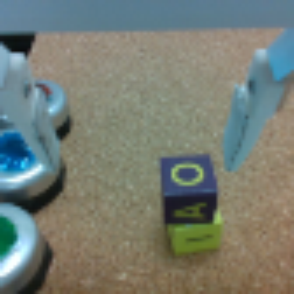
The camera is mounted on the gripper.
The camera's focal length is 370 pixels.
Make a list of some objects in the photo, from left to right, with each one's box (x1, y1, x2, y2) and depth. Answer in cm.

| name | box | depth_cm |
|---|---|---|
| silver round push button | [0, 203, 46, 294] | 24.1 |
| silver round push button | [0, 130, 60, 203] | 28.1 |
| silver round push button | [35, 80, 70, 130] | 35.1 |
| yellow-green letter block | [168, 210, 224, 256] | 26.0 |

